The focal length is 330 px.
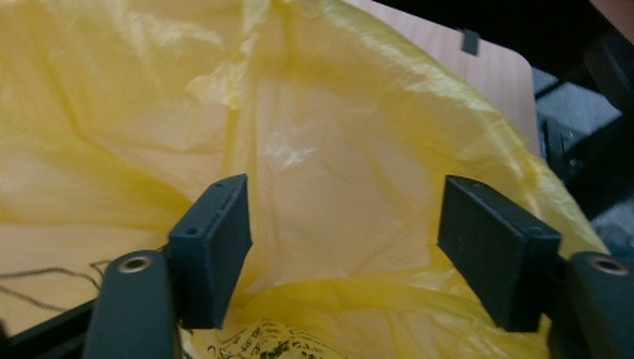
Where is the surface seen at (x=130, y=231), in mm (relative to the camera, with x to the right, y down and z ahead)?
(-94, 26, 164)

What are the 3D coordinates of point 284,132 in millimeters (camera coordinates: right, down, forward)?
(-18, -26, 178)

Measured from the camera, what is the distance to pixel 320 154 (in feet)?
0.578

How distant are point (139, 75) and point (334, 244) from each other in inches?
5.44

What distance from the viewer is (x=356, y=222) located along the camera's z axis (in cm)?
17.1

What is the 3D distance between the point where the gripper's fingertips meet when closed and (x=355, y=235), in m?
0.060

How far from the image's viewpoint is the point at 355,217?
6.75 inches

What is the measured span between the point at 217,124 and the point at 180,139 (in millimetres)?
22

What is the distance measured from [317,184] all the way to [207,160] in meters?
0.062

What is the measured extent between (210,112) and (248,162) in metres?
0.035

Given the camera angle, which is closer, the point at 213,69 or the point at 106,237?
the point at 106,237

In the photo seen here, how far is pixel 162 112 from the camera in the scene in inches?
7.02

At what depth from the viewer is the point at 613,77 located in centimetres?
26.7

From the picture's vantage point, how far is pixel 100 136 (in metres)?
0.172

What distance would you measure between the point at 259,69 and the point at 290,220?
8.4 cm

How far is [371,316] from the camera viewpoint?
14.9 centimetres

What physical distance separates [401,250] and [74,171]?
0.557 feet

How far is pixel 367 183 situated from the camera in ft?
0.570

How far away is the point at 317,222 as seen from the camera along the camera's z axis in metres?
0.170

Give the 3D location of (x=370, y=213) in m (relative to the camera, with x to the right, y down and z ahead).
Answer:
(0.028, 0.018, 0.172)

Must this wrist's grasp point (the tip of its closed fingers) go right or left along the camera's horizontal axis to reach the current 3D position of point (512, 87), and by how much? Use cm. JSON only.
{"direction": "right", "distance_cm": 21.6}

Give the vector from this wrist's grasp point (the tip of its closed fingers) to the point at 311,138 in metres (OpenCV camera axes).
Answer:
(-0.012, -0.030, 0.063)

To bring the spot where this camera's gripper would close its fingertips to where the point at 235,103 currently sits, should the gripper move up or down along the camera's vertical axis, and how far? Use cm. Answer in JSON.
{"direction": "up", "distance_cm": 4.8}
